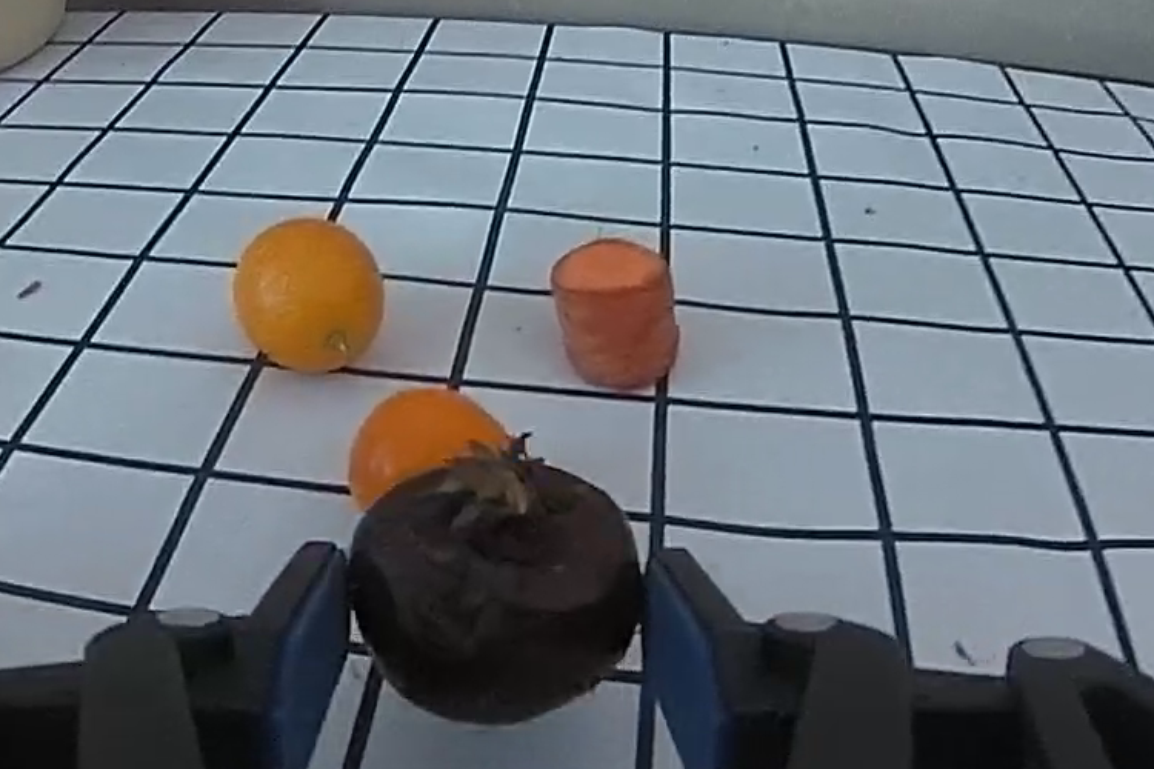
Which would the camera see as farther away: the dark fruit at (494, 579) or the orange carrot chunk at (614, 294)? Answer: orange carrot chunk
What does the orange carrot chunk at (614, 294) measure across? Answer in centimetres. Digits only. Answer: 2.6
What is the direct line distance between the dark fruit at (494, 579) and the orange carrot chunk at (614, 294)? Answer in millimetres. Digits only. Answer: 124
